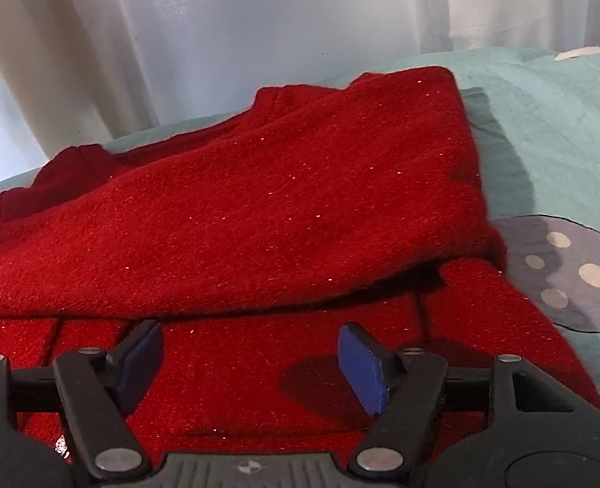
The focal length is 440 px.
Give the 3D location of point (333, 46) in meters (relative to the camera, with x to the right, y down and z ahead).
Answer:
(0.041, -0.222, 0.467)

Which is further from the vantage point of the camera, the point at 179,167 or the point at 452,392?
the point at 179,167

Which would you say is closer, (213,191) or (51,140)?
(213,191)

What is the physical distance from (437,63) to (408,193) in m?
0.253

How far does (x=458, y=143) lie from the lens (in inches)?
9.31

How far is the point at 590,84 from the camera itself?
0.940ft

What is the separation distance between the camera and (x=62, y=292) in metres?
0.246

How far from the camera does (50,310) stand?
0.248 metres

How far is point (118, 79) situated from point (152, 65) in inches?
1.81

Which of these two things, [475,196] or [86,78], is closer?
[475,196]

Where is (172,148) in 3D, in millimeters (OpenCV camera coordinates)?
(-115, -87, 386)

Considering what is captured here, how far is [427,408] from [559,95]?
12.69 inches

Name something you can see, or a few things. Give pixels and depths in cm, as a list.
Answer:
- red sweater (220, 216): 26.6 cm

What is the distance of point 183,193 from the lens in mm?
293

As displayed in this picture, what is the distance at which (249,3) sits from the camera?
42.5 centimetres

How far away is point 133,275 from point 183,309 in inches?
1.79

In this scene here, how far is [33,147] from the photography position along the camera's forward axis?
1.631 ft

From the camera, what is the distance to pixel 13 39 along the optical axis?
0.383 metres
